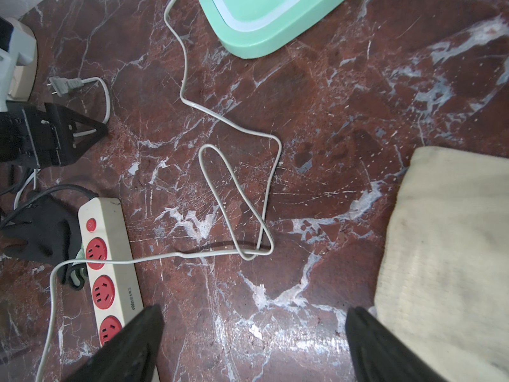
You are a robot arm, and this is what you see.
To line the gripper up with the cream power strip at [114, 281], it needs to move 6.5 inches left.
Projected onto the approach axis, the distance from the fingertips to the cream power strip at [114, 281] comes to 4.7 inches.
